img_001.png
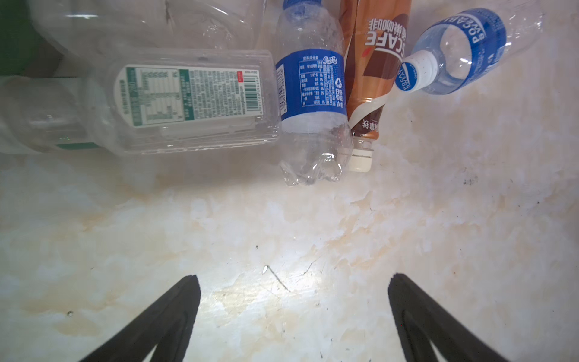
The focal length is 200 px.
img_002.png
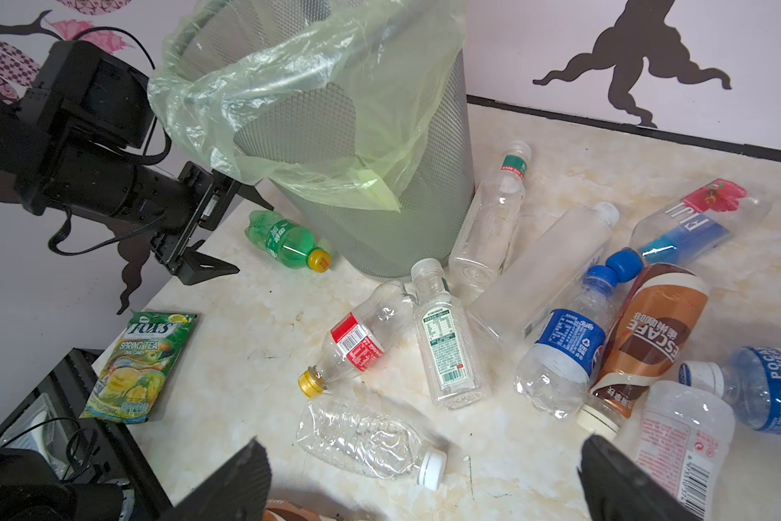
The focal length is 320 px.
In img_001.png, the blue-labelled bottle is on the right.
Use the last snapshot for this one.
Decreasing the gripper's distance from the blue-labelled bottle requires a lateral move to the right.
